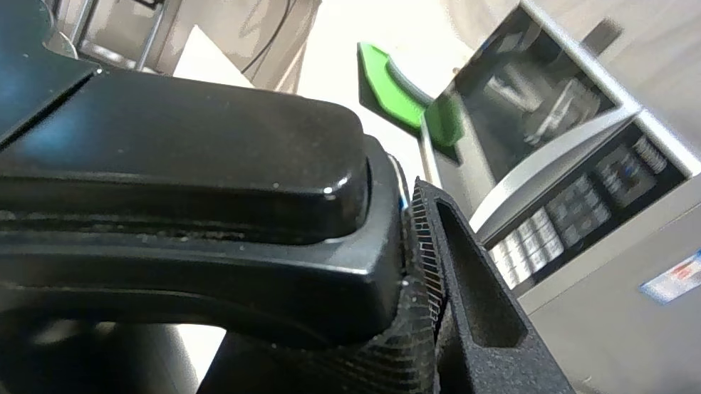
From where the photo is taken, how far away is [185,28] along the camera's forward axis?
4.369 ft

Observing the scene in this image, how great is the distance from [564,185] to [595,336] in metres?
0.18

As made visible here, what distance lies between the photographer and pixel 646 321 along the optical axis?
480 mm

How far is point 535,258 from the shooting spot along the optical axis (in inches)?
18.36

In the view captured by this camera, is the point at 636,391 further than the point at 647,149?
Yes

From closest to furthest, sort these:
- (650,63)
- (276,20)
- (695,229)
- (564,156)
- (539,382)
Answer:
(539,382), (695,229), (564,156), (650,63), (276,20)

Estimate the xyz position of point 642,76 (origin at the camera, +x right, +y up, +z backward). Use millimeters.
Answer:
(590, 243, -956)

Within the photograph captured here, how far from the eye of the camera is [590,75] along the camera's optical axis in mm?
501

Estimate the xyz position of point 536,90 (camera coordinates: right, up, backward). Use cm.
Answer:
(22.9, 13.1, -57.9)

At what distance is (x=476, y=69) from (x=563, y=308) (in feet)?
1.38

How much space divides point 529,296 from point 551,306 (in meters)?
0.04

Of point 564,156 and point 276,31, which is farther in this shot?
point 276,31

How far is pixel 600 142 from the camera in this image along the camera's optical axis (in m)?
0.46

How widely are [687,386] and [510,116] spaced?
0.39 m

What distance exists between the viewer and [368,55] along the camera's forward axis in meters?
0.94

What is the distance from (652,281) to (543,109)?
0.22m

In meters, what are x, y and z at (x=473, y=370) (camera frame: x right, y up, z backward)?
(0.019, -0.027, -0.071)

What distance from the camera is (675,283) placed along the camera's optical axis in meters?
0.44

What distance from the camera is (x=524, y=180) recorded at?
498mm

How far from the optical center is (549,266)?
447mm

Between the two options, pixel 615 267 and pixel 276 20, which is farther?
pixel 276 20

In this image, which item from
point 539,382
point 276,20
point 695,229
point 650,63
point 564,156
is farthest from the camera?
point 276,20

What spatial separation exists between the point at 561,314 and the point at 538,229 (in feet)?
0.32
